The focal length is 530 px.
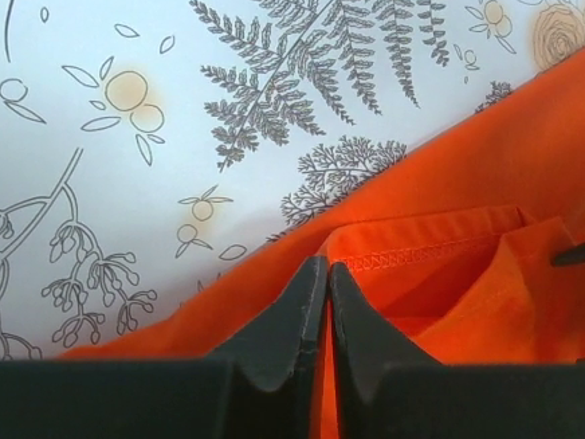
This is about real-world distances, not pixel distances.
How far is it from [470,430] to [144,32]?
6.29 inches

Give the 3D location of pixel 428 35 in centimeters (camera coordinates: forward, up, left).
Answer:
(20.5, 7.3, -5.5)

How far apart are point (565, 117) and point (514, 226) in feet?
0.19

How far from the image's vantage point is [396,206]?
19.7cm

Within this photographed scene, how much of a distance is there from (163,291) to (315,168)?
0.07 meters

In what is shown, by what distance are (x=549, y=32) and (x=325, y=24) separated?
11.6cm

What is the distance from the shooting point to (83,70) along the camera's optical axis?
0.16 meters

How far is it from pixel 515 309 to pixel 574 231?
0.06 m

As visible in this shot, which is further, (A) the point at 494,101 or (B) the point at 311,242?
(A) the point at 494,101

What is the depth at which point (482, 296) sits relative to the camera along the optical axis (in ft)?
0.65

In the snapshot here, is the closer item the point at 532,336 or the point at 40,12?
the point at 40,12

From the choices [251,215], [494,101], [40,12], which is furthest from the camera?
[494,101]

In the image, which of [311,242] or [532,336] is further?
[532,336]

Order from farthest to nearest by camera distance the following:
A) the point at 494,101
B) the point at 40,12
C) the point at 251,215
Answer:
the point at 494,101 → the point at 251,215 → the point at 40,12

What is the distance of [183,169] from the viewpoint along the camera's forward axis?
0.17m

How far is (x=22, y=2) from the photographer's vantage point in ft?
0.49

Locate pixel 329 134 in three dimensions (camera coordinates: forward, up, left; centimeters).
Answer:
(19.0, 3.1, -1.4)

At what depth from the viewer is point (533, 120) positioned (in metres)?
0.22

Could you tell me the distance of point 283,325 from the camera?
0.313 feet

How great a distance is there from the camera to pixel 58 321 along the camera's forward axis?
0.16 metres

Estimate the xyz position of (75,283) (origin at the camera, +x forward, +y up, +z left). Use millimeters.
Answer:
(160, -19, 64)

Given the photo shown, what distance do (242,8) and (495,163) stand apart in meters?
0.12

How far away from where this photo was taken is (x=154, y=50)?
16.5cm
